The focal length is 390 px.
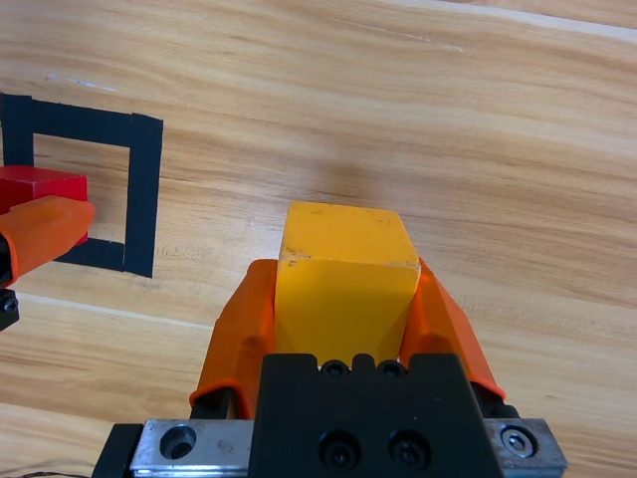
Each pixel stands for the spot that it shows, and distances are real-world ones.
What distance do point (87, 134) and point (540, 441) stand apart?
0.271m

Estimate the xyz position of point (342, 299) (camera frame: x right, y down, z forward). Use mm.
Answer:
(8, 16, 123)

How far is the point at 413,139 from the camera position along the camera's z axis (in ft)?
0.756

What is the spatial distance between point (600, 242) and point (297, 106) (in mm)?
204

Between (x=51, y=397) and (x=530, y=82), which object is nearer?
(x=530, y=82)

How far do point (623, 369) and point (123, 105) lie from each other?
14.36 inches

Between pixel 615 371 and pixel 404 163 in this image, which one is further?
pixel 615 371

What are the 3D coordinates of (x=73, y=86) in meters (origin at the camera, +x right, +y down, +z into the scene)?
(-0.148, -0.097, 0.233)

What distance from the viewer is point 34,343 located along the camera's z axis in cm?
27.6

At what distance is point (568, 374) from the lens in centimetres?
26.2

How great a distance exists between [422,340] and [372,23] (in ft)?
0.611

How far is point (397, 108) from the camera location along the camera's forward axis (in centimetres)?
22.6

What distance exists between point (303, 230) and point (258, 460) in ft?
0.262

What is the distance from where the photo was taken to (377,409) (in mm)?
72

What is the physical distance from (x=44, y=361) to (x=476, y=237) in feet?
1.022

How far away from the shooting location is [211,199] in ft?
0.803

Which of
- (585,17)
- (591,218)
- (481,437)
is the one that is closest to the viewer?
(481,437)

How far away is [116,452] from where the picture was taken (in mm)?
74

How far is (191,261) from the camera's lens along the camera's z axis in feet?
0.837

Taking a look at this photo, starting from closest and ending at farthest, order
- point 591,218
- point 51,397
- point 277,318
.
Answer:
point 277,318 → point 591,218 → point 51,397

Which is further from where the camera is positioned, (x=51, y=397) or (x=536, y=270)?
(x=51, y=397)

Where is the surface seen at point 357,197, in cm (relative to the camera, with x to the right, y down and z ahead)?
(2.4, -3.0, 24.0)

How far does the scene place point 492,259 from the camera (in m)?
0.245
